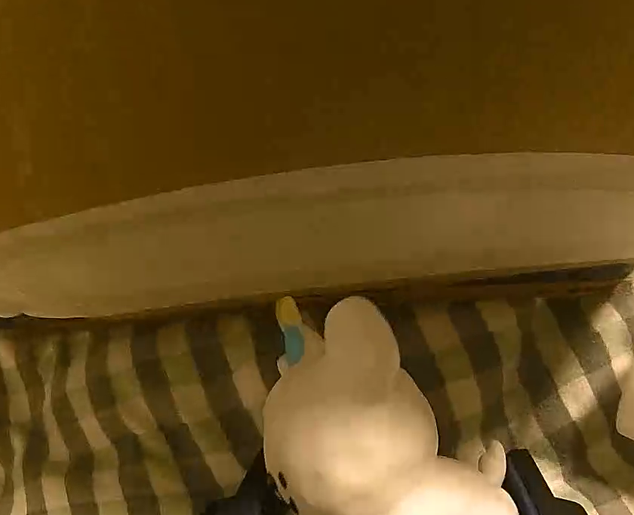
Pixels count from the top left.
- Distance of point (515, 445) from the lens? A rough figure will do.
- 4in
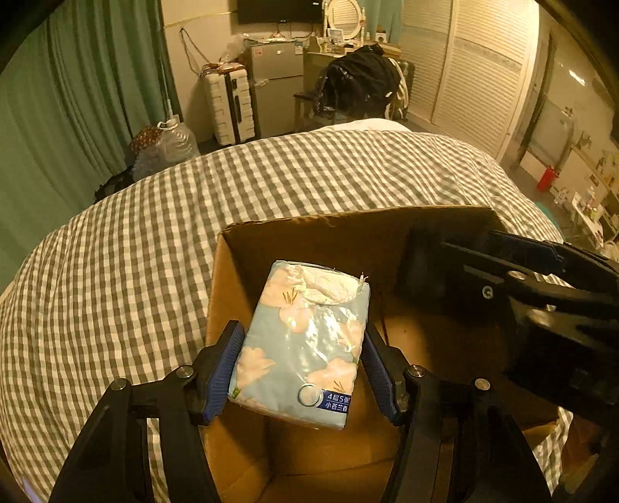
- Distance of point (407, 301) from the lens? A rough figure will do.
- 9in
